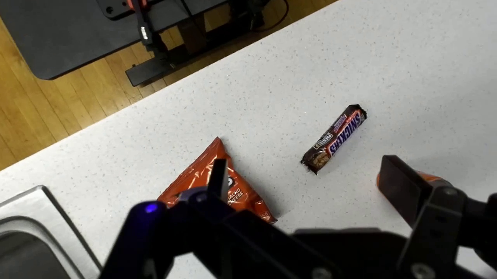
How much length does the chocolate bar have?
0.125 m
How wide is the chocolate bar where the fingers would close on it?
0.034 m
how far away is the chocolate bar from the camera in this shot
0.438 m
